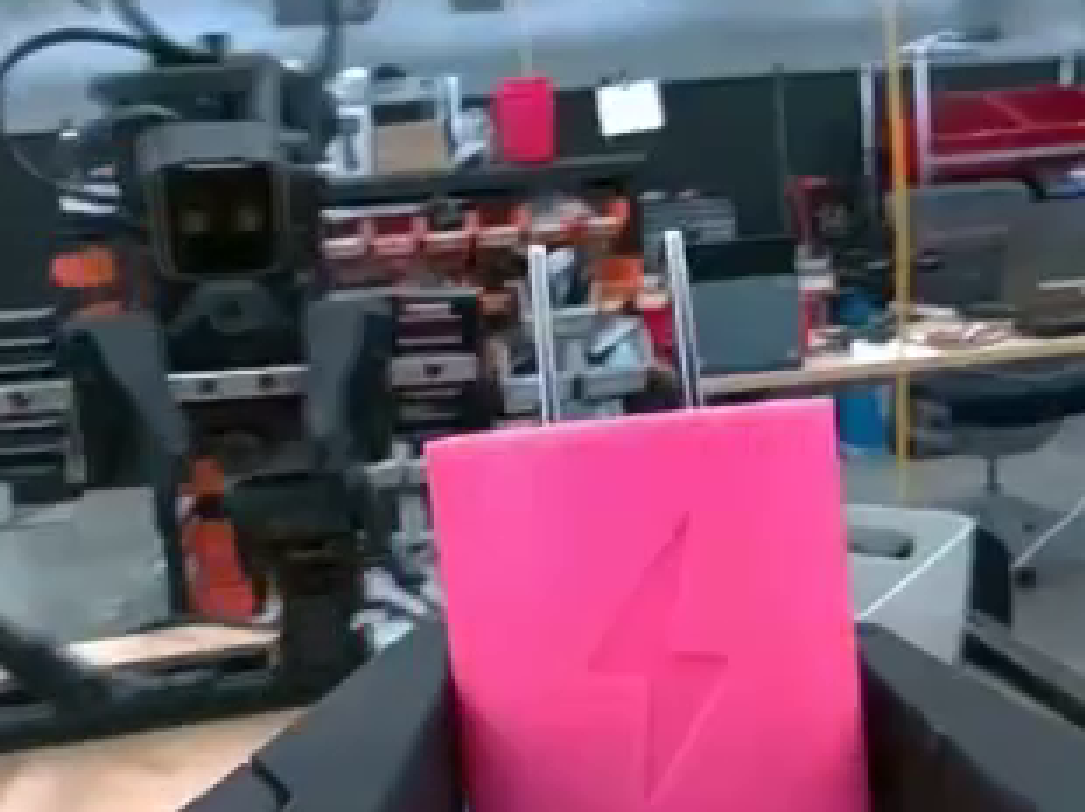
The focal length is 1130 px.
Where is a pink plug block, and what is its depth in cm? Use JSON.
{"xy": [645, 575], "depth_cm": 8.2}
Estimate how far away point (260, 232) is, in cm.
40.5
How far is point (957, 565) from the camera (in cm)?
60.8
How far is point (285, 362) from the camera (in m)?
0.405
